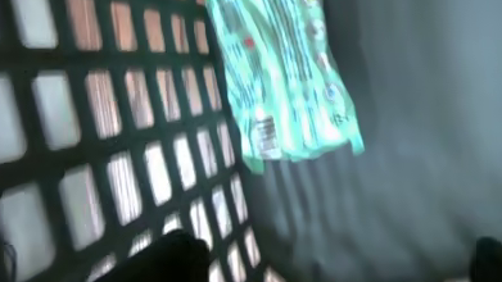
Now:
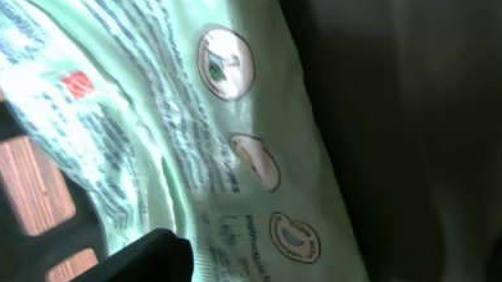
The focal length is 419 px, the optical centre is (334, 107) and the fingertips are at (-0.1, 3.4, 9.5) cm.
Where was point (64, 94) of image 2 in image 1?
[243, 46]
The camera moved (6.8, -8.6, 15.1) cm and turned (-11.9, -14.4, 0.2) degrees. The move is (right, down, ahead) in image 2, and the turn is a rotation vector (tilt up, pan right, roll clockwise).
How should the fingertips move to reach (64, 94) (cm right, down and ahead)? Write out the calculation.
Match in image 1: (243, 46)
Lens distortion: small
Without the rotation = (243, 46) rotated by (11.9, 14.4, -0.2) degrees = (348, -45)
Shift in x = 348 - 64 = 284 px
Pixels from centre = 348 - 334 = 14 px
Depth = (focal length × move right - pixels from centre × move ahead) / shift = (419 × 6.8 - 14 × 15.1) / 284 = (2849.2 - 211.4) / 284 = 2637.8 / 284 = 9.3 cm
Right of the camera = (x - centre x) × depth / focal length = (64 - 334) × 9.3 / 419 = -6.0 cm
Down from the camera = (y - centre y) × depth / focal length = (94 - 107) × 9.3 / 419 = -0.3 cm
Offset = (right, down, depth) - fingertips = (-6.0, -0.3, 9.3) - (-0.1, 3.4, 9.5) = (-5.9, -3.7, -0.2) cm
Would closing now pinch that exact spot? no
